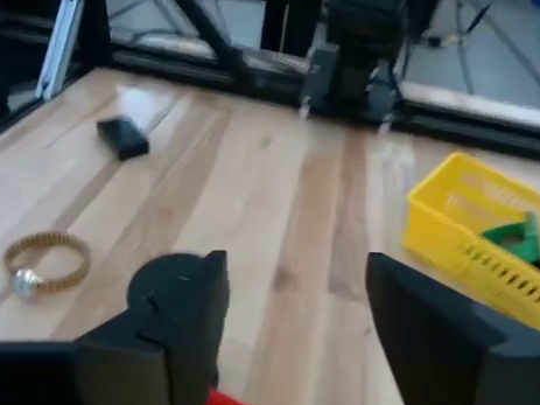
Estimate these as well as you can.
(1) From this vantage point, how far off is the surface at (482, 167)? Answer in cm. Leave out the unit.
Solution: 36.9
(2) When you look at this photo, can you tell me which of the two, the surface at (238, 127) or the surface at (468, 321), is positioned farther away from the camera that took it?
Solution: surface at (238, 127)
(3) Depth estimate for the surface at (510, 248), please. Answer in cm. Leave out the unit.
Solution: 32.5
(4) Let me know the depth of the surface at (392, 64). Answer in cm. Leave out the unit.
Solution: 48.0
